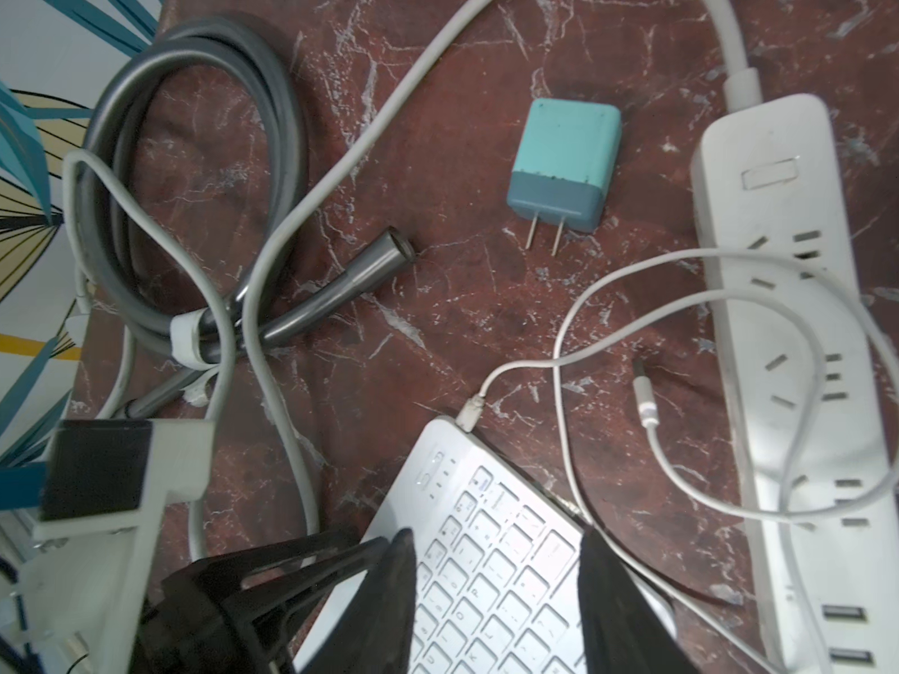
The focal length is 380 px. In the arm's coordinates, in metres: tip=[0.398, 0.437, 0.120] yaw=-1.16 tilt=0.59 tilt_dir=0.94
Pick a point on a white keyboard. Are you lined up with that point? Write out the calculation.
White keyboard: at (494, 539)
Going straight down, the gripper lands at: (561, 448)
Gap right in the image ≈ -0.035 m
Gap up in the image ≈ -0.047 m
Image right, in the arm's axes = (cos(yaw), sin(yaw)) = (cos(-1.16), sin(-1.16)) = (0.399, -0.917)
Image up, in the arm's axes = (-sin(yaw), cos(yaw)) = (0.917, 0.399)
Move = gap right × image right + gap up × image up = -0.035 × (0.399, -0.917) + (-0.047) × (0.917, 0.399) = (-0.057, 0.013) m
New position = tip + move = (0.398, 0.437) + (-0.057, 0.013) = (0.341, 0.450) m
Length of the move = √((-0.057)² + 0.013²) = 0.058 m
Lined up (within 0.02 m)? 0.058 ≥ 0.02, so no
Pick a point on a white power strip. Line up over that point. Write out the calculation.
White power strip: at (764, 164)
Going straight down, the gripper lands at: (561, 448)
Gap right in the image ≈ 0.080 m
Gap up in the image ≈ 0.110 m
Image right, in the arm's axes = (cos(yaw), sin(yaw)) = (cos(-1.16), sin(-1.16)) = (0.399, -0.917)
Image up, in the arm's axes = (-sin(yaw), cos(yaw)) = (0.917, 0.399)
Move = gap right × image right + gap up × image up = 0.080 × (0.399, -0.917) + 0.110 × (0.917, 0.399) = (0.133, -0.029) m
New position = tip + move = (0.398, 0.437) + (0.133, -0.029) = (0.531, 0.408) m
Length of the move = √(0.133² + (-0.029)²) = 0.136 m
Lined up to begin with (within 0.02 m)? 0.136 ≥ 0.02, so no
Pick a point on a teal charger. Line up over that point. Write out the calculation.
Teal charger: at (566, 158)
Going straight down, the gripper lands at: (561, 448)
Gap right in the image ≈ 0.007 m
Gap up in the image ≈ 0.124 m
Image right, in the arm's axes = (cos(yaw), sin(yaw)) = (cos(-1.16), sin(-1.16)) = (0.399, -0.917)
Image up, in the arm's axes = (-sin(yaw), cos(yaw)) = (0.917, 0.399)
Move = gap right × image right + gap up × image up = 0.007 × (0.399, -0.917) + 0.124 × (0.917, 0.399) = (0.117, 0.043) m
New position = tip + move = (0.398, 0.437) + (0.117, 0.043) = (0.515, 0.480) m
Length of the move = √(0.117² + 0.043²) = 0.125 m
Lined up to begin with (within 0.02 m)? 0.125 ≥ 0.02, so no
